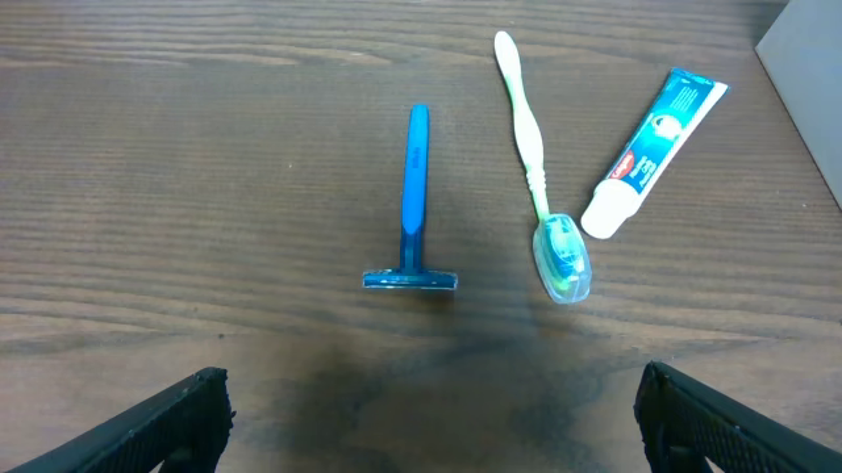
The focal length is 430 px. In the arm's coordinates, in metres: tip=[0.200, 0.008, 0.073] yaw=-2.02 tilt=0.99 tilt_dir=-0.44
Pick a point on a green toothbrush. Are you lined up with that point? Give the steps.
Green toothbrush: at (559, 250)
Going straight down, the gripper lands at: (422, 432)
Error right in the image ≈ 0.059 m
Error up in the image ≈ 0.071 m
Image right, in the arm's axes = (cos(yaw), sin(yaw)) = (cos(-2.02), sin(-2.02)) = (-0.434, -0.901)
Image up, in the arm's axes = (-sin(yaw), cos(yaw)) = (0.901, -0.434)
Move = error right * image right + error up * image up = 0.059 * (-0.434, -0.901) + 0.071 * (0.901, -0.434) = (0.038, -0.084) m
Target = tip + move = (0.200, 0.008) + (0.038, -0.084) = (0.238, -0.076) m
Length of the move = sqrt(0.038^2 + (-0.084)^2) = 0.092 m
Lined up (within 0.02 m)? 0.092 >= 0.02, so no
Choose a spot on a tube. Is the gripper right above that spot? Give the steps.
Tube: at (691, 93)
Going straight down, the gripper lands at: (422, 432)
Error right in the image ≈ 0.151 m
Error up in the image ≈ 0.175 m
Image right, in the arm's axes = (cos(yaw), sin(yaw)) = (cos(-2.02), sin(-2.02)) = (-0.434, -0.901)
Image up, in the arm's axes = (-sin(yaw), cos(yaw)) = (0.901, -0.434)
Move = error right * image right + error up * image up = 0.151 * (-0.434, -0.901) + 0.175 * (0.901, -0.434) = (0.092, -0.212) m
Target = tip + move = (0.200, 0.008) + (0.092, -0.212) = (0.292, -0.204) m
Length of the move = sqrt(0.092^2 + (-0.212)^2) = 0.231 m
Lined up (within 0.02 m)? 0.231 >= 0.02, so no
